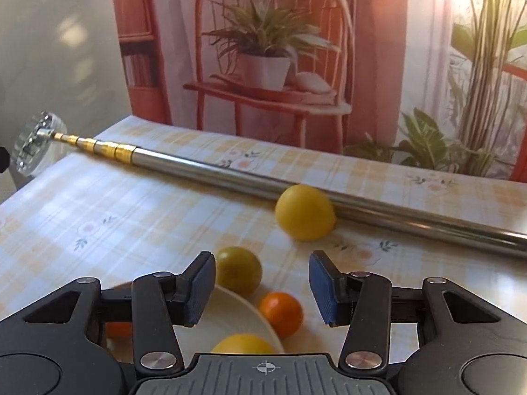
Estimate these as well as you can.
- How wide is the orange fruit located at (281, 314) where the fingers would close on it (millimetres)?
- roughly 29 mm
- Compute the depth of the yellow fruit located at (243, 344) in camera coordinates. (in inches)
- roughly 8.1 in
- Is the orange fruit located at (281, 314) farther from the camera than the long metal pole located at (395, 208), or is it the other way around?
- the long metal pole
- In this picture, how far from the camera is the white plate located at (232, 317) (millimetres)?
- roughly 264 mm
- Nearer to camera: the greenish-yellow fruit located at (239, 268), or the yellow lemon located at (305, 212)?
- the greenish-yellow fruit
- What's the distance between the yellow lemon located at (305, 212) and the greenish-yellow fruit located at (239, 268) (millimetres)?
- roughly 90 mm
